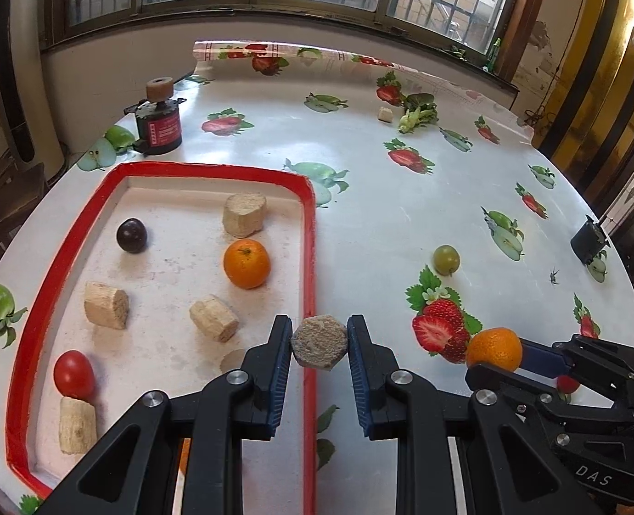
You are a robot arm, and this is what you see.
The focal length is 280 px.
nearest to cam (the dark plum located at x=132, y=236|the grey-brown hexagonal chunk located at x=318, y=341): The grey-brown hexagonal chunk.
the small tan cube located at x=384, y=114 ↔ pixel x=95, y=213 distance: 0.457 m.
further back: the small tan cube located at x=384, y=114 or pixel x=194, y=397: The small tan cube located at x=384, y=114.
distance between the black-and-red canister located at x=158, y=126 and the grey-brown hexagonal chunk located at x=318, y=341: 0.308 m.
